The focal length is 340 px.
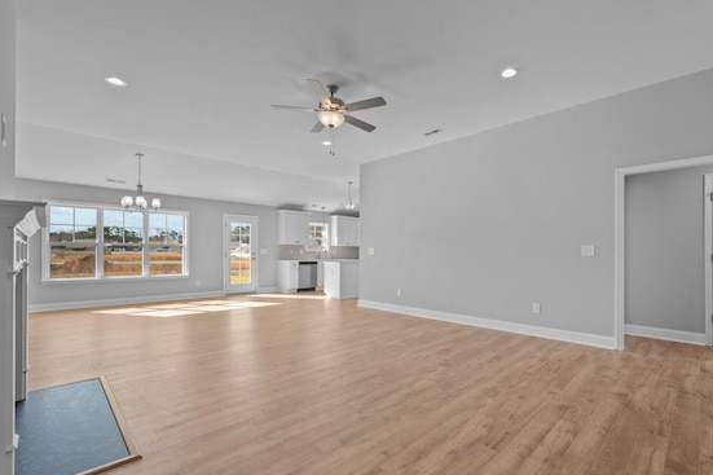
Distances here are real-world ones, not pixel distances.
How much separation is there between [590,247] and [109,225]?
29.0 ft

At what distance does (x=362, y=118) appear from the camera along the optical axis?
4.44 metres

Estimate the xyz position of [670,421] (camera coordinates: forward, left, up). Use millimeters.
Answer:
(2137, -2086, -1218)

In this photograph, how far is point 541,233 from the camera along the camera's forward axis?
14.0ft

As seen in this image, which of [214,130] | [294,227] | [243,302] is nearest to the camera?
[214,130]

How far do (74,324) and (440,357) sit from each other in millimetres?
5582

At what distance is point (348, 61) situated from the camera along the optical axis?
3.09m

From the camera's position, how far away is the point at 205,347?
406cm

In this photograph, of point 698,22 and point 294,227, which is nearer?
point 698,22

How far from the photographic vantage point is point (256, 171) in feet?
24.2

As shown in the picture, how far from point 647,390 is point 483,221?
2.74 meters

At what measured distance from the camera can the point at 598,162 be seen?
382 centimetres

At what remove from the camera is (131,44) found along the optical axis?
9.61 feet

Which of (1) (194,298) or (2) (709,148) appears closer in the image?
(2) (709,148)

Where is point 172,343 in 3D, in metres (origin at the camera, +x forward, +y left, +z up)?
(4.25, 2.21, -1.29)

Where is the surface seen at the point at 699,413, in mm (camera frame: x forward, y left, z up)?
(2233, -2386, -1224)

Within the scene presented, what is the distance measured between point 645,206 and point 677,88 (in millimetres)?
1601

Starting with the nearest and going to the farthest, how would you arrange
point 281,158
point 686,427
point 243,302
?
point 686,427
point 281,158
point 243,302

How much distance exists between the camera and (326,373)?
10.3 ft

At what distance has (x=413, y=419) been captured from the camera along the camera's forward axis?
7.33 ft

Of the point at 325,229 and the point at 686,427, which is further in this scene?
the point at 325,229

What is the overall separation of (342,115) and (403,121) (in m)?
1.41

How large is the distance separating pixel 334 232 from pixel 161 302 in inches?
200
